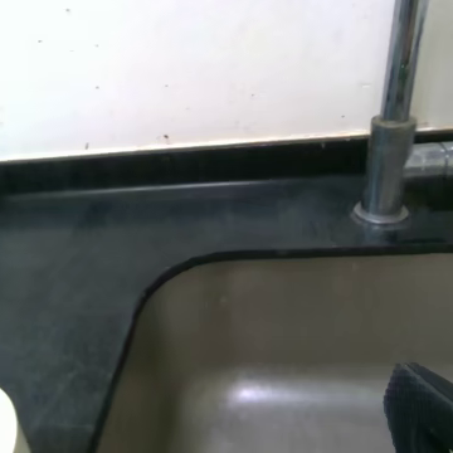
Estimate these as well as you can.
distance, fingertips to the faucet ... 32.3 centimetres
